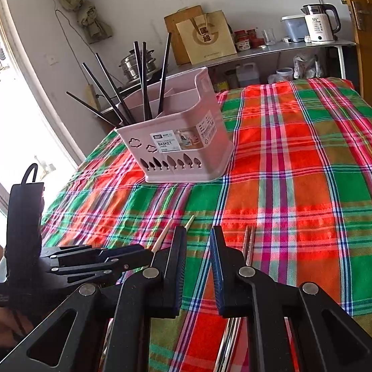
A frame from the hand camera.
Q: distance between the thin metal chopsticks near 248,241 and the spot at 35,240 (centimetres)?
19.3 centimetres.
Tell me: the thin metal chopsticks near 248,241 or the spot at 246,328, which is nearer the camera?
The spot at 246,328.
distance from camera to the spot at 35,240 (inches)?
4.8 inches.
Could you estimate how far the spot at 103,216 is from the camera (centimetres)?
33.6 centimetres.
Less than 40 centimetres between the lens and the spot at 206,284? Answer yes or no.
Yes.
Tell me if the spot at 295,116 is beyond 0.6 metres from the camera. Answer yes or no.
No.
